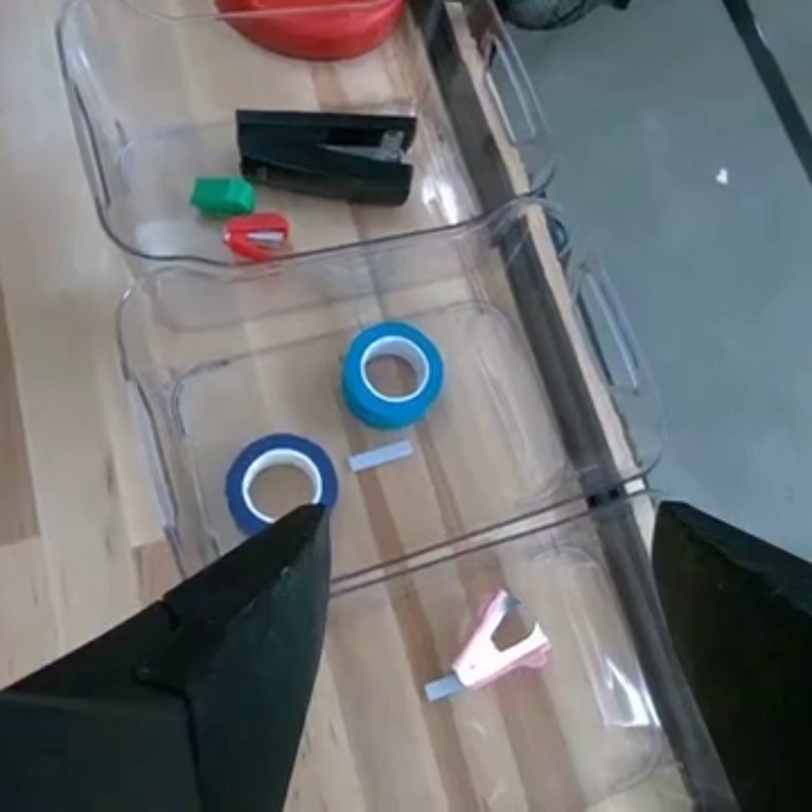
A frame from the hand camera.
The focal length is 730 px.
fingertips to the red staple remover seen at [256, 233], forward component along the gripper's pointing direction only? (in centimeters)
around 38.2 cm
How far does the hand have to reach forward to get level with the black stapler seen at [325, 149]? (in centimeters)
around 41.6 cm
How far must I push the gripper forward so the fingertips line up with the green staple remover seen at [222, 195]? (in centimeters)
around 38.6 cm
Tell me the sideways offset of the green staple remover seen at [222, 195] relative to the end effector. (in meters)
0.147 m to the left
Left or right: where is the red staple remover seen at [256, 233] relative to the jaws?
left
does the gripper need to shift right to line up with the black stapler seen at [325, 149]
nope
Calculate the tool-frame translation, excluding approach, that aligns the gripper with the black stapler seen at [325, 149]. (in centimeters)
8.3 cm to the left; 4.6 cm up
